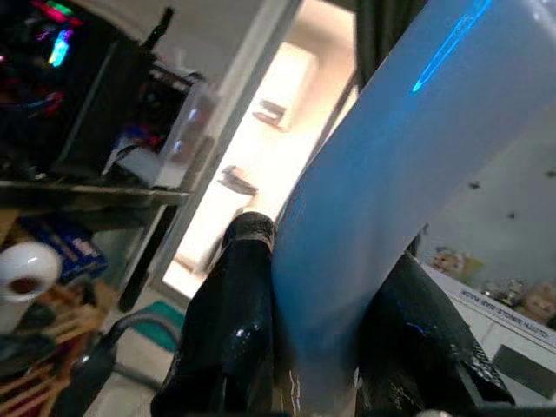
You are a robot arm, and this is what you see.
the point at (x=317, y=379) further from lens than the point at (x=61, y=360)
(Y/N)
N
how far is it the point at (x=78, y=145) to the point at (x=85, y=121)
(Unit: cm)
6.3 cm
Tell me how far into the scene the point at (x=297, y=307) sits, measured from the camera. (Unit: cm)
6.4 cm
